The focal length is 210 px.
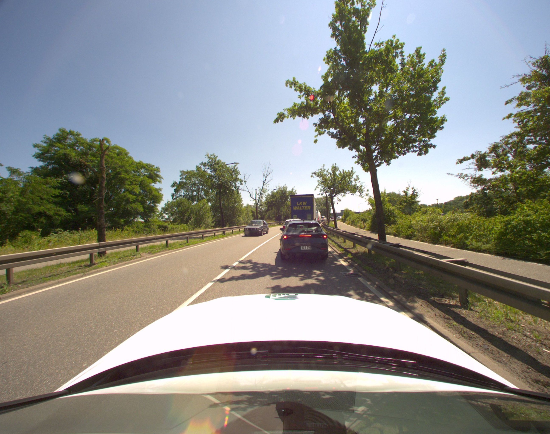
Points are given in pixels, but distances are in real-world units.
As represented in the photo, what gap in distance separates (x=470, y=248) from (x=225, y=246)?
1069 centimetres

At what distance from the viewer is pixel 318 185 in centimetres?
1818

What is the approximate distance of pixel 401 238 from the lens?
38.4 feet

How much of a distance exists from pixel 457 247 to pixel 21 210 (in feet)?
89.1

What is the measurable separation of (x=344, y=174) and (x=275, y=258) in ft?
38.2

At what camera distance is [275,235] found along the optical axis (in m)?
18.7

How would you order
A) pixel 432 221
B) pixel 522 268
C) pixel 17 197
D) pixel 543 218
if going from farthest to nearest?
pixel 17 197 > pixel 432 221 > pixel 543 218 > pixel 522 268

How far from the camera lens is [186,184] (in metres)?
43.1

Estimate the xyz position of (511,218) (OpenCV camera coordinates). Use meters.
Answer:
(6.90, 0.07, 6.11)

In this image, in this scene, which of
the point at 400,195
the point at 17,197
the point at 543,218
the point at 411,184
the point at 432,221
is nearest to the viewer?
the point at 543,218

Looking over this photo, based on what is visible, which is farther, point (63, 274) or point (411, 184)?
point (411, 184)

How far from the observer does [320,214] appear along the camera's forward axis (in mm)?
45138

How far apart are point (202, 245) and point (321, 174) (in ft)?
35.2

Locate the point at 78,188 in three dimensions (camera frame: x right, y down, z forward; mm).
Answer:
(-19242, -2559, 19786)

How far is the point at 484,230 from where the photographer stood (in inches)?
265

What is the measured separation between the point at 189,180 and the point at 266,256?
132 feet

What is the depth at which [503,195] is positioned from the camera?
41.1ft

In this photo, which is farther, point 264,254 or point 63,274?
point 264,254

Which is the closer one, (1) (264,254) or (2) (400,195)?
(1) (264,254)

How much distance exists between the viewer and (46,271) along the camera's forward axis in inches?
237

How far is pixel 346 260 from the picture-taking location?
6.93 metres

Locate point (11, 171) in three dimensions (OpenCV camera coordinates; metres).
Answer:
(-21.34, -3.50, 16.42)

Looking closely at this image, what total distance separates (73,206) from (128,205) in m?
4.41
